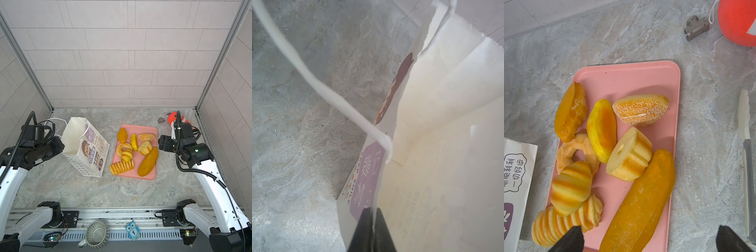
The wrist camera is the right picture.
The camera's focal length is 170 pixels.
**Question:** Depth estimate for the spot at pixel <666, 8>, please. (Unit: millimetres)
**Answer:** 430 millimetres

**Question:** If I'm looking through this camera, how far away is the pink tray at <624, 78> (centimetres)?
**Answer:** 41.4 centimetres

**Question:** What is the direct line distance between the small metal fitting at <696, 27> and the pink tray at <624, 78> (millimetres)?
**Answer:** 183 millimetres

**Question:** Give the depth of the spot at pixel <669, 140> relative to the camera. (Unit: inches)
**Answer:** 13.1 inches

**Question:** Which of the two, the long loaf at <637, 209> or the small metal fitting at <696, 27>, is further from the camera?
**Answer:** the small metal fitting

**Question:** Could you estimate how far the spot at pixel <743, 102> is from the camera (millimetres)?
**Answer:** 274 millimetres

